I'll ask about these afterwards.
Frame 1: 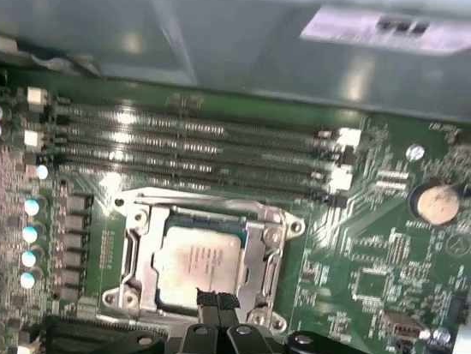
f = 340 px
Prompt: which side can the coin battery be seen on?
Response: right

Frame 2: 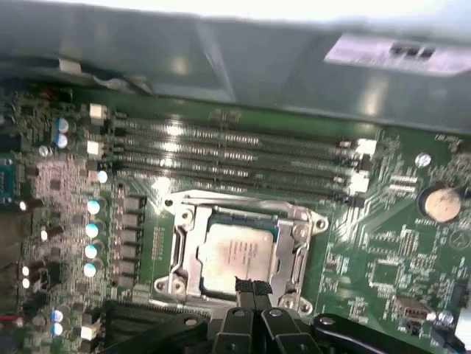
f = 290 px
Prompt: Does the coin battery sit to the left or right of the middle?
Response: right

